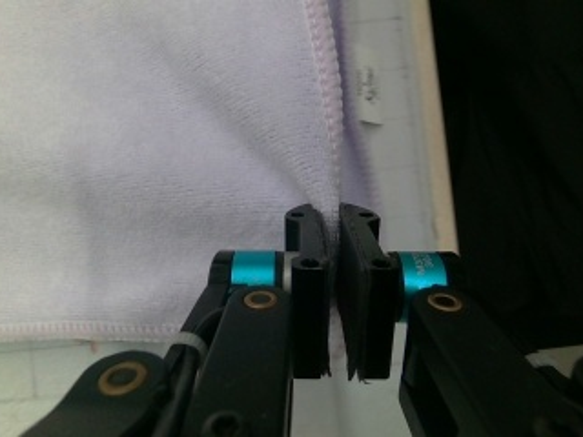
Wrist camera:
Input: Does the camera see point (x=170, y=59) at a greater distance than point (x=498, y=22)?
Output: nope
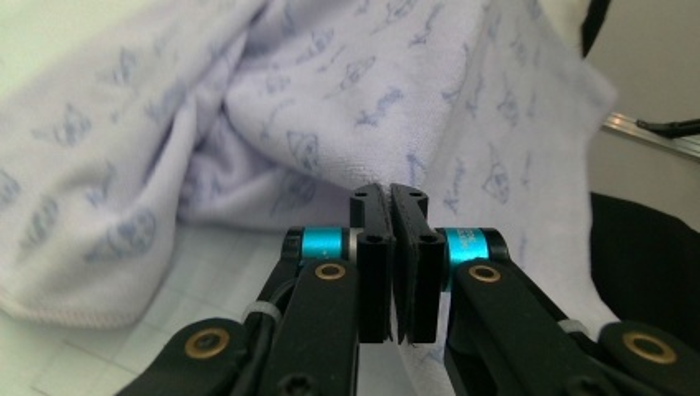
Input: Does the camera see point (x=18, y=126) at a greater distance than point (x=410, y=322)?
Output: yep
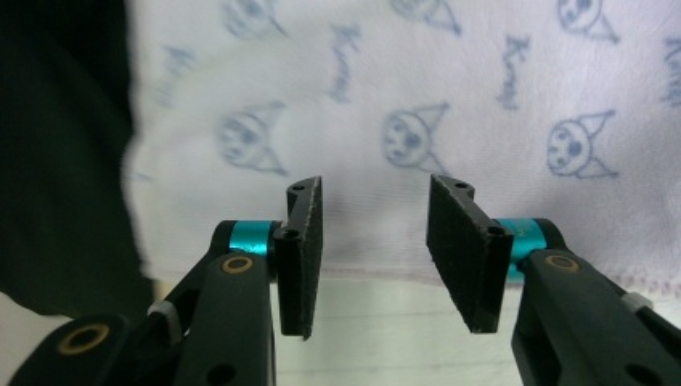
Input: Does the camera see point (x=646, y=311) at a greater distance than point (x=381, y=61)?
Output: nope
